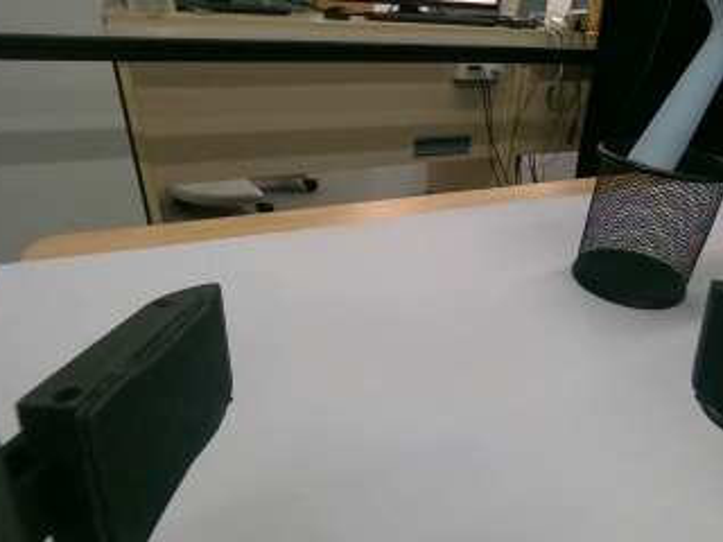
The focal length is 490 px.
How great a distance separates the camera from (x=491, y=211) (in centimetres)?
47.8

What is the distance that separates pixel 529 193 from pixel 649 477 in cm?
43.9

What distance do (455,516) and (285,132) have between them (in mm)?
1365

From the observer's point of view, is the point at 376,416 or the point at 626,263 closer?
the point at 376,416

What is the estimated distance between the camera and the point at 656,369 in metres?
0.27

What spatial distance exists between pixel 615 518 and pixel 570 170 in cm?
183.7

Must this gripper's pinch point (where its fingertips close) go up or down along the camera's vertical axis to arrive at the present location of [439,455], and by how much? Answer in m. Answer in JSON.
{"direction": "down", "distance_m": 0.076}

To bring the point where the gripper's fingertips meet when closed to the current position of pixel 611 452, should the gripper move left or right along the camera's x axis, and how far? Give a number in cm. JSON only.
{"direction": "right", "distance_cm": 9.5}

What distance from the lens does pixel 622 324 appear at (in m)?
0.31

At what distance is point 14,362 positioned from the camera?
0.913 ft

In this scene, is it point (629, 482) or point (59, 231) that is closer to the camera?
point (629, 482)

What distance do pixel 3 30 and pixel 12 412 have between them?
1.16 metres

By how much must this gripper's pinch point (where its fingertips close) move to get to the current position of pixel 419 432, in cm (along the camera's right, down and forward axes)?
(0.7, 6.9, 12.0)

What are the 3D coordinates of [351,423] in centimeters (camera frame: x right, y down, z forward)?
(-0.4, 7.3, 23.7)

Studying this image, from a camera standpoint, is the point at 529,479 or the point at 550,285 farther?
the point at 550,285

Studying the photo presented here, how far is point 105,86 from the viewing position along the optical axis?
121.3cm

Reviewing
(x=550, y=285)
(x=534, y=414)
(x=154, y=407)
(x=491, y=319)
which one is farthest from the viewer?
(x=550, y=285)

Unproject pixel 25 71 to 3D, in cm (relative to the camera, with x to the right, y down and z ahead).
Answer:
(-73.1, -43.8, 114.4)

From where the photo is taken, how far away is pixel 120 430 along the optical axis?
0.06m

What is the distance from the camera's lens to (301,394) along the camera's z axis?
255 mm

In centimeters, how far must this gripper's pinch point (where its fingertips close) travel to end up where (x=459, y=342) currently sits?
18.8

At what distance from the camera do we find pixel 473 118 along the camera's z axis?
1.58 metres

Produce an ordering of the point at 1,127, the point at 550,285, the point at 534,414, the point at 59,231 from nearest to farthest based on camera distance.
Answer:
the point at 534,414, the point at 550,285, the point at 1,127, the point at 59,231

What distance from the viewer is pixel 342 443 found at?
226mm

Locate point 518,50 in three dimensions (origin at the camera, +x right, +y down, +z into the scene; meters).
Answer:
(0.411, -0.577, 1.245)

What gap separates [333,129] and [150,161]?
0.51 meters

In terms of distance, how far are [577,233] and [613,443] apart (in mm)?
254
